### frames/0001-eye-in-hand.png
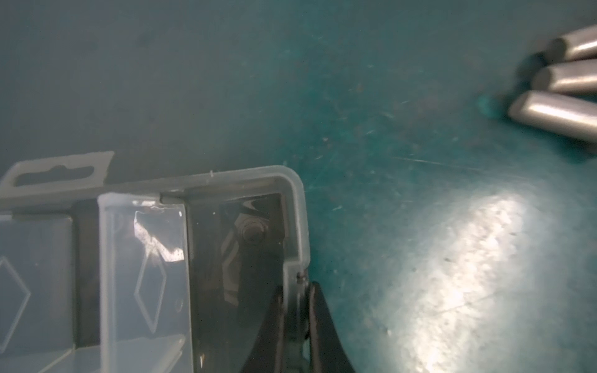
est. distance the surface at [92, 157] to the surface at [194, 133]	2.8 inches
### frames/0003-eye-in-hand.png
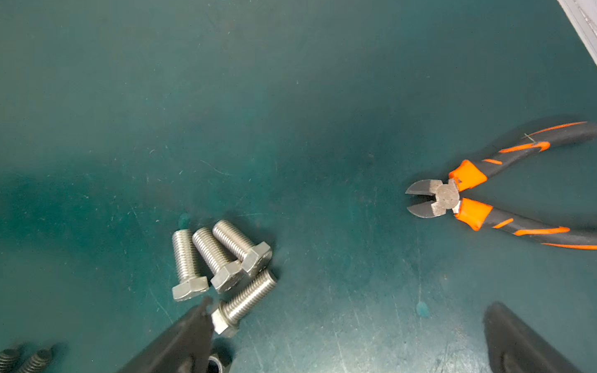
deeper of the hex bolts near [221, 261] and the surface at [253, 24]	The surface at [253, 24]
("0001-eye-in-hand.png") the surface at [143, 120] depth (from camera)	5.3 inches
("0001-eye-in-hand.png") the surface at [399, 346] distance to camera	4.4 inches
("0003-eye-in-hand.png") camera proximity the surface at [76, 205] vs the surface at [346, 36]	The surface at [346, 36]
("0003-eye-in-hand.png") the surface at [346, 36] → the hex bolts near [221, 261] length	8.7 inches
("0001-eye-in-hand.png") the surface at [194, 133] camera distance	5.1 inches
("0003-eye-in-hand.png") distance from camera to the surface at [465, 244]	8.2 inches
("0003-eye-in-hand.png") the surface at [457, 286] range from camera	8.2 inches
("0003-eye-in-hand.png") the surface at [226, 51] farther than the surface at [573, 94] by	3.6 inches
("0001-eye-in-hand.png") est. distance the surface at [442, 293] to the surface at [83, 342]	8.0 inches
